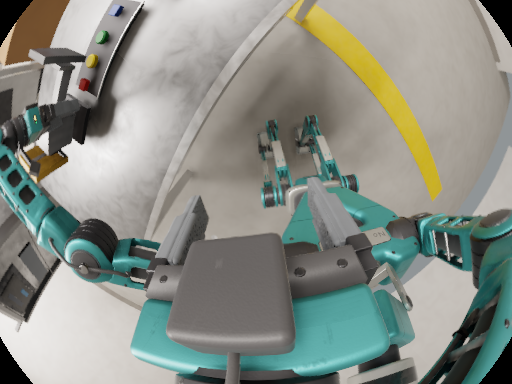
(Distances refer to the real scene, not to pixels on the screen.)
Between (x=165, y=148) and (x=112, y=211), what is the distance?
1.262 ft

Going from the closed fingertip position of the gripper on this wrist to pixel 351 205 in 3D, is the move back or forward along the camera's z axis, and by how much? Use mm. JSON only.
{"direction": "forward", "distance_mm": 242}

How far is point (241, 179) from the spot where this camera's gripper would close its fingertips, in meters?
1.294

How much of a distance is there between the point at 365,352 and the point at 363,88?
153.5 cm

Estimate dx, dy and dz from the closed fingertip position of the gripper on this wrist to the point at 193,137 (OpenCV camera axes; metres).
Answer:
(-0.146, -0.135, 0.228)

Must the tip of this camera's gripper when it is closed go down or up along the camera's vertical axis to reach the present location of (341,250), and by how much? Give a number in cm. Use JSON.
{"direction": "down", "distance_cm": 1.8}

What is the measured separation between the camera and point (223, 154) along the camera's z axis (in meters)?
1.331

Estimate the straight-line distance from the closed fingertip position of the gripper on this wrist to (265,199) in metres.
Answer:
0.487

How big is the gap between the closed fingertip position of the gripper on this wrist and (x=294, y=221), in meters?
0.260

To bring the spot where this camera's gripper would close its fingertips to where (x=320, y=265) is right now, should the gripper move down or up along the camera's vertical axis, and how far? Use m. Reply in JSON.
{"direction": "down", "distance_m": 0.022}

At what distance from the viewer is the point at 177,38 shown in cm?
27.0

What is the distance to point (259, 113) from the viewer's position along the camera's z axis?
117.3 cm

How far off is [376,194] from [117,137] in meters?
1.993

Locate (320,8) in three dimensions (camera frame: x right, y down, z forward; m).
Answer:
(0.462, -1.315, 0.714)

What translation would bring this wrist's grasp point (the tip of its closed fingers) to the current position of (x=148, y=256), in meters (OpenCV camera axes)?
(-0.167, 0.094, 0.070)

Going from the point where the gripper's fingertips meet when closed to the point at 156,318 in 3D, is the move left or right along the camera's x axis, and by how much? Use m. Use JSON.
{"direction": "left", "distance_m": 0.038}

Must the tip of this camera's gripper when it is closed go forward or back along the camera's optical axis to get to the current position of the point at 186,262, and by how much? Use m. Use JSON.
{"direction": "back", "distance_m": 0.109}

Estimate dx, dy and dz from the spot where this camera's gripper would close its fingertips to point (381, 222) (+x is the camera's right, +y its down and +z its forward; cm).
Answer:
(28.4, 6.2, 16.8)

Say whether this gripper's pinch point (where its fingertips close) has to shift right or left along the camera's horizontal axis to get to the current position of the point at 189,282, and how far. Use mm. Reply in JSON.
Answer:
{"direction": "left", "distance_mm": 17}

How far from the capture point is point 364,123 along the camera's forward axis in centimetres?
117.5
